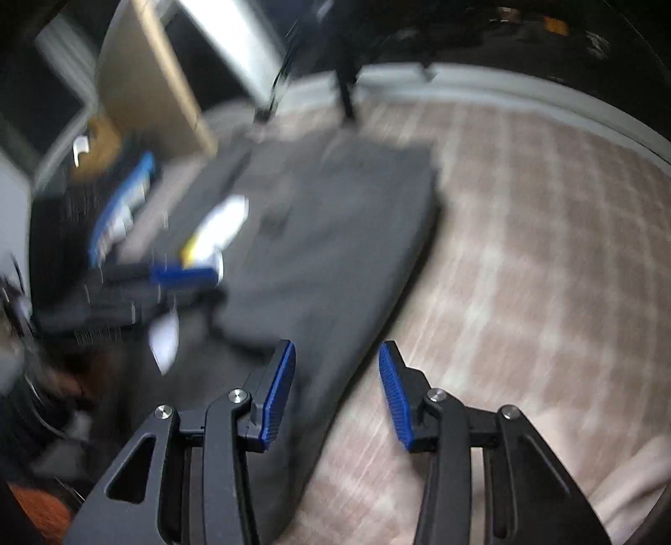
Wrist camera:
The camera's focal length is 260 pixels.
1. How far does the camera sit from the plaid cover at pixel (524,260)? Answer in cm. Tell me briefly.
I'd estimate 13.0 centimetres.
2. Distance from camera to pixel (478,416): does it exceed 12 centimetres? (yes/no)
No.
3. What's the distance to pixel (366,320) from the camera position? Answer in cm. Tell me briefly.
13.3 centimetres or so.
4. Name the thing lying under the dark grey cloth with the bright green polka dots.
The cloth is plain, without green polka dots; it lies on a checked cover.
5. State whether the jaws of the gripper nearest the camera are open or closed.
The gripper is open, with a clear gap between its jaws.
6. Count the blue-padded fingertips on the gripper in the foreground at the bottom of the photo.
Two
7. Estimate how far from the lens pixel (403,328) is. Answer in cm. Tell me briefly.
Roughly 14.4 centimetres.
